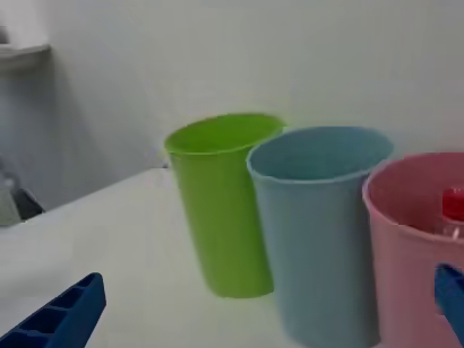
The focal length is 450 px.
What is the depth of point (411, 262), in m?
0.33
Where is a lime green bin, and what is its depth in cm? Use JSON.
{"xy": [209, 168], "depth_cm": 55.2}
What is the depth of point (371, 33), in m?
0.53
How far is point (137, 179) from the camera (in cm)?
114.2
